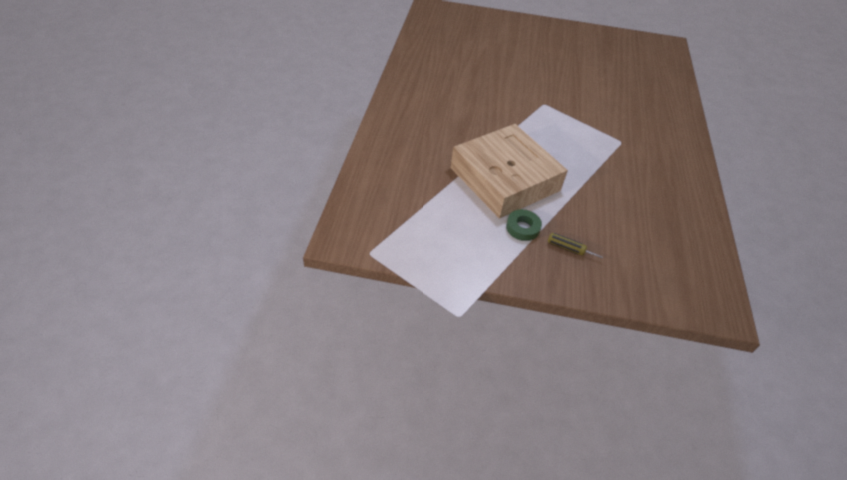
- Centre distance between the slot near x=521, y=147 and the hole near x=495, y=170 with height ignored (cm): 9.6
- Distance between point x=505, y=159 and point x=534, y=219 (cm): 14.1
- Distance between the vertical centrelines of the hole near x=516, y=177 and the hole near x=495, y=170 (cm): 4.4
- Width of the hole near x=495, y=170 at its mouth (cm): 2.7
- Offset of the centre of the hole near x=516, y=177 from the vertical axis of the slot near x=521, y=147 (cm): 9.6
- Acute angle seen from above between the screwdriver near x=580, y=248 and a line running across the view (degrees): 26
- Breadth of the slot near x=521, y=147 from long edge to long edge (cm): 2.5
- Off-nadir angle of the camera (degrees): 41
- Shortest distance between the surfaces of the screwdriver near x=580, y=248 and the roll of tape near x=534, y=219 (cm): 2.0
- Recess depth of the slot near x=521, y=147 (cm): 0.5
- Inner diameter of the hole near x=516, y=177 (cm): 2.1
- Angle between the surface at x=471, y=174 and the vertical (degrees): 1
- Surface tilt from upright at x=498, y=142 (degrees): 90
